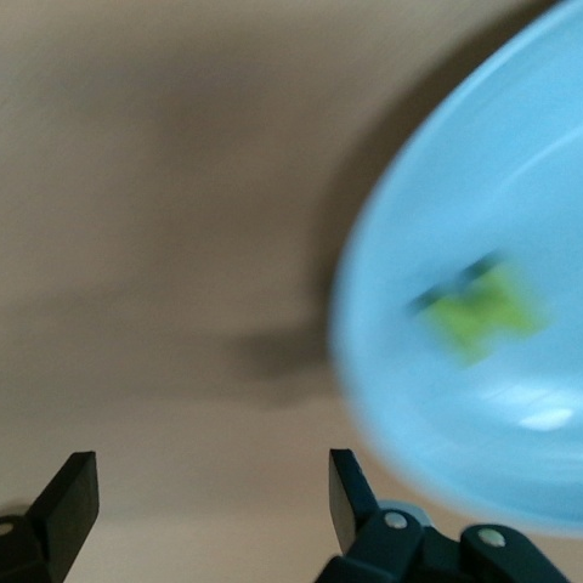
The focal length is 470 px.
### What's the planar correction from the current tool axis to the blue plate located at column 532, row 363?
Right by 11.5 cm; up by 3.4 cm

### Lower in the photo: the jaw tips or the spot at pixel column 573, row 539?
The spot at pixel column 573, row 539

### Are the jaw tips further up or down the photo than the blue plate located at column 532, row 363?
Down

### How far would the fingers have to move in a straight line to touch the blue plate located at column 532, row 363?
12.0 cm

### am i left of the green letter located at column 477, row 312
Yes

